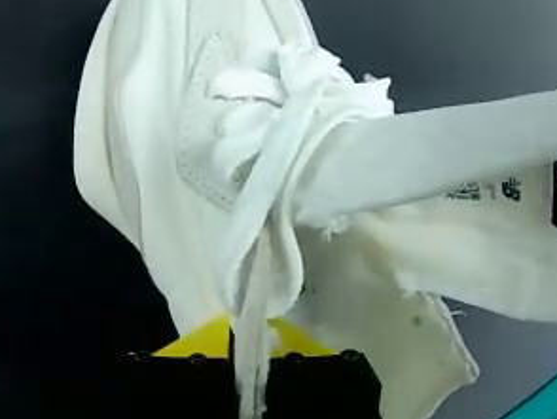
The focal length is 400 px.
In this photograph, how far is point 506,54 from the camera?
0.343m

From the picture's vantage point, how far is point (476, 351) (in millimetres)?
288

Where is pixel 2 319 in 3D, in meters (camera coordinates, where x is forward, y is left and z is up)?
(0.171, 0.144, -0.064)

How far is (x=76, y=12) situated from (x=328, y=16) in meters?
0.173

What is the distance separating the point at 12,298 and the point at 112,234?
6.8cm

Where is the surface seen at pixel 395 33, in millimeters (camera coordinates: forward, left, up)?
(284, -94, 136)

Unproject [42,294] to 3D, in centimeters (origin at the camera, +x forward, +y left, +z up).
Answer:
(18.2, 12.2, -4.8)

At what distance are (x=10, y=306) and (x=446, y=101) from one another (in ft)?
1.094

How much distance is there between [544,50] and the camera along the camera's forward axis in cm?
38.1

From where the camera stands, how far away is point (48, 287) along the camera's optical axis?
18.3cm

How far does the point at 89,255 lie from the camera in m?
0.193

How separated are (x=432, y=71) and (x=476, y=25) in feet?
0.335

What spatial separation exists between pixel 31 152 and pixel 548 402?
1.549 feet

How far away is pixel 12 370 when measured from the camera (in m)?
0.170

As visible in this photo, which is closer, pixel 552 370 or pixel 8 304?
pixel 8 304

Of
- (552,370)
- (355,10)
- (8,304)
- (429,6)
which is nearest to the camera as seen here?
(8,304)

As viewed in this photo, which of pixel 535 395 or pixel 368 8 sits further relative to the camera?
pixel 535 395

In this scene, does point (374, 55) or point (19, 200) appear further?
point (374, 55)

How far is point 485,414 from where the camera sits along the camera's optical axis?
291 millimetres

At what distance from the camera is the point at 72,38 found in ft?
0.644

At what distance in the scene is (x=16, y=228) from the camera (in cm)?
17.9

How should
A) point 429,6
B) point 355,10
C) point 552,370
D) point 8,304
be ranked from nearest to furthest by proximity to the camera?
point 8,304, point 355,10, point 429,6, point 552,370

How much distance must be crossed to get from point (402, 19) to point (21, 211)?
0.305 m
